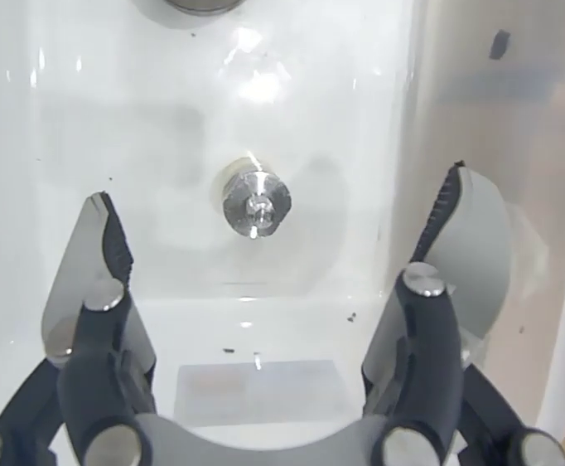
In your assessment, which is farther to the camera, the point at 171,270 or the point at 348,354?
the point at 348,354

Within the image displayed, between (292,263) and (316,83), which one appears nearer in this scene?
(316,83)

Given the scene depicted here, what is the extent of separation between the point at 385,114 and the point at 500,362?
0.372 feet

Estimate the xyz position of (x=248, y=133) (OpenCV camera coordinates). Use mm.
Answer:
(-16, -45, 177)

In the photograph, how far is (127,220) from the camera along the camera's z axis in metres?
0.18

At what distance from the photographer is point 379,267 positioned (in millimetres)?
207

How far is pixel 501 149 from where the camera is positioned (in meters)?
0.13

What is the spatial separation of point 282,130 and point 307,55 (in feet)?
0.12

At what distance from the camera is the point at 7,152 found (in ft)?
0.53

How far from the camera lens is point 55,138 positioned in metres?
0.16

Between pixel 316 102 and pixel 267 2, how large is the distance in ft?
0.16

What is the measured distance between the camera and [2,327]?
18.4cm

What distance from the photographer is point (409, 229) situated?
0.633ft

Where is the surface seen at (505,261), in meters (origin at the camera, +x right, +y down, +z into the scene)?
(0.052, 0.007, 0.092)

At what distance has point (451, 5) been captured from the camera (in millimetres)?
155

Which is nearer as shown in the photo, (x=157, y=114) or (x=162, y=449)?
(x=162, y=449)

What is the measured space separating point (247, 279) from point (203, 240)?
29 millimetres
